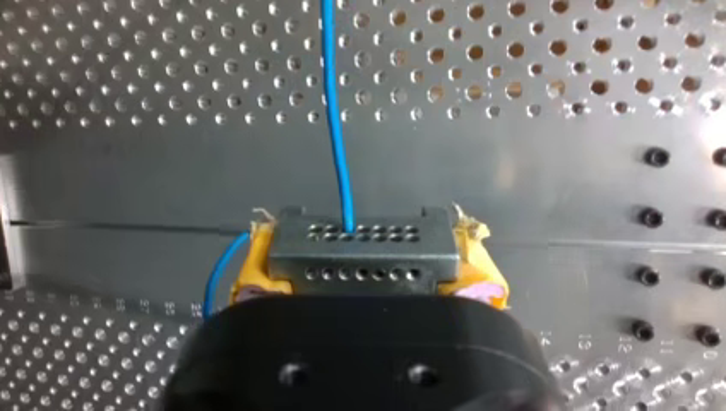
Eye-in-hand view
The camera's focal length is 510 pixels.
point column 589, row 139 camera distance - 10.2 in
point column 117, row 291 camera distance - 14.1 in
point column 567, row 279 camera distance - 10.8 in
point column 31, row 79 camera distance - 13.5 in
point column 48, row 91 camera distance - 13.4 in
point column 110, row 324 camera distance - 14.4 in
